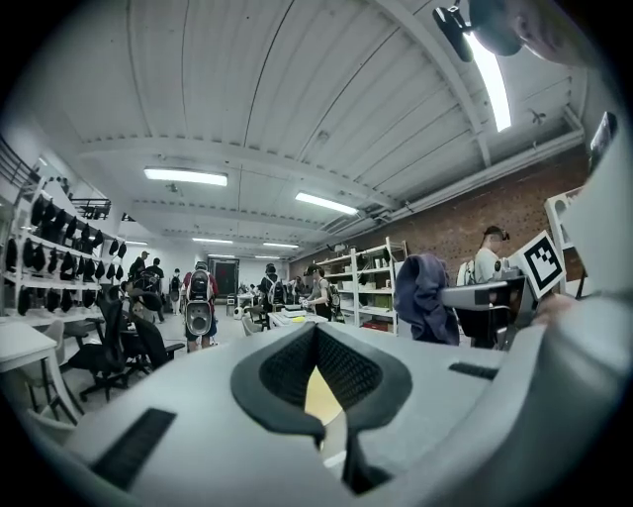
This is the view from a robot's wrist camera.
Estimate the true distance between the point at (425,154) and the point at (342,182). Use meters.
About 1.36 m.
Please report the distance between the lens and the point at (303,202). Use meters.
About 3.15 m.
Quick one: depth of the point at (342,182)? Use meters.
2.30 m from the camera.
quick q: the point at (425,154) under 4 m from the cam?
Yes.
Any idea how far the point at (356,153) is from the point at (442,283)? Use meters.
About 2.21 m, straight-line.
